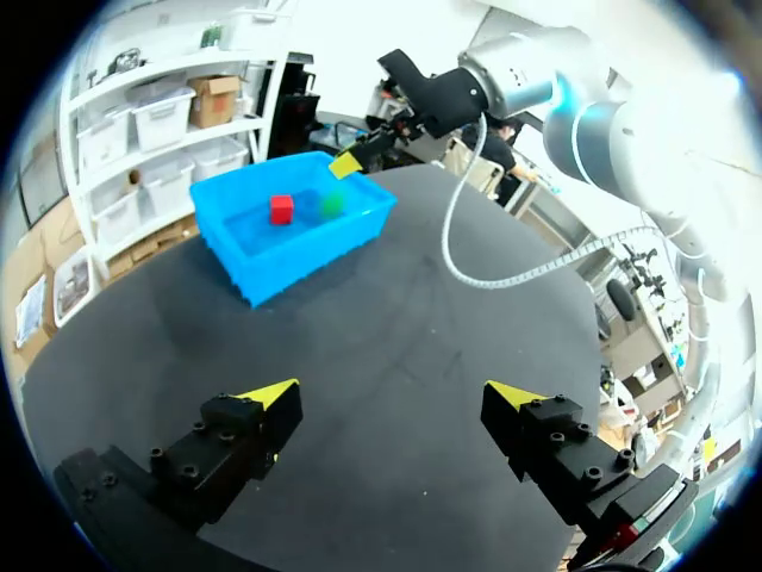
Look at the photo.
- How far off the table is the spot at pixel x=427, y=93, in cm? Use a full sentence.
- The spot at pixel x=427, y=93 is 22.2 cm above the table.
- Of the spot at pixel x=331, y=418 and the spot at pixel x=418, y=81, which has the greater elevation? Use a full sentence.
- The one that's higher is the spot at pixel x=418, y=81.
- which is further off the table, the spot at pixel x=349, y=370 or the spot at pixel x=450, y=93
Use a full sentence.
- Of the spot at pixel x=349, y=370 and the spot at pixel x=450, y=93, the spot at pixel x=450, y=93 is higher.
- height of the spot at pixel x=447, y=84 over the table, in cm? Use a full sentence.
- Measured up from the table, the spot at pixel x=447, y=84 is at 24.1 cm.
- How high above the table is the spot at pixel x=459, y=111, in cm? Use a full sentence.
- Measured up from the table, the spot at pixel x=459, y=111 is at 21.9 cm.
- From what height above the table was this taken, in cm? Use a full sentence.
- The lens's height over the table is 22.4 cm.
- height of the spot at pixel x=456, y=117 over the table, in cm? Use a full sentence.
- The spot at pixel x=456, y=117 is 21.2 cm above the table.
